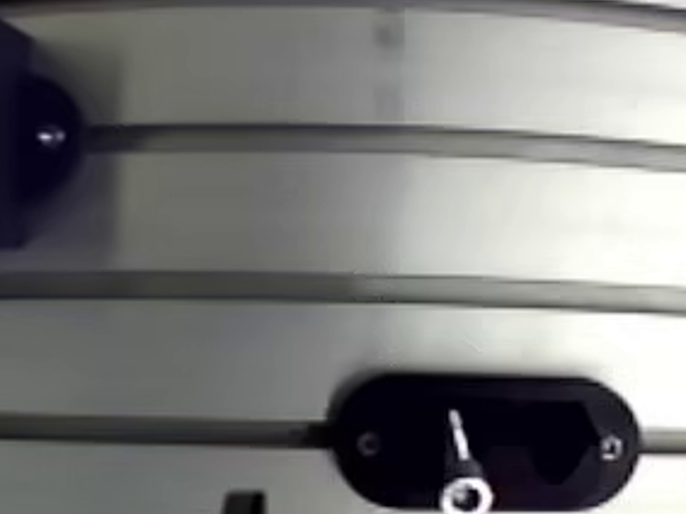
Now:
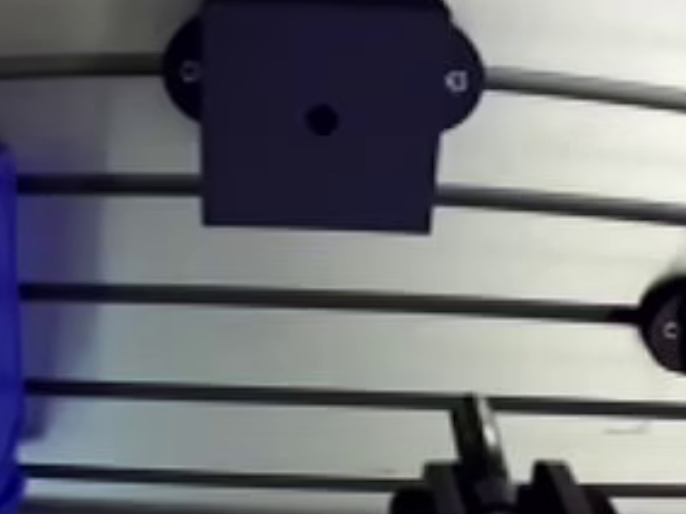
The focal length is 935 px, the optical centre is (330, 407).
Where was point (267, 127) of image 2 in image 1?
out of view
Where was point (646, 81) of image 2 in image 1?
[288, 119]
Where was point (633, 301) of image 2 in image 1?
[320, 415]
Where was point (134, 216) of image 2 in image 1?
out of view
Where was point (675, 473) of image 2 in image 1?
out of view
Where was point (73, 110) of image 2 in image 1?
out of view
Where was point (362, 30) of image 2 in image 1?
out of view
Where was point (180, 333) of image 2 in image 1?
out of view
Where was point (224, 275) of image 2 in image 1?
out of view
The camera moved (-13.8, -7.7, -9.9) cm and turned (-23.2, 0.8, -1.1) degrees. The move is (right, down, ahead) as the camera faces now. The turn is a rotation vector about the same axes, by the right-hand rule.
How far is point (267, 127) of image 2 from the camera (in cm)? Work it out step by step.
Match in image 1: out of view, so can't triangulate
Estimated depth ≈ 27.7 cm
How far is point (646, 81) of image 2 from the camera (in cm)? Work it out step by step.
Match in image 1: (288, 119)
Lens distortion: too large to triangulate
Estimated depth ≈ 33.3 cm
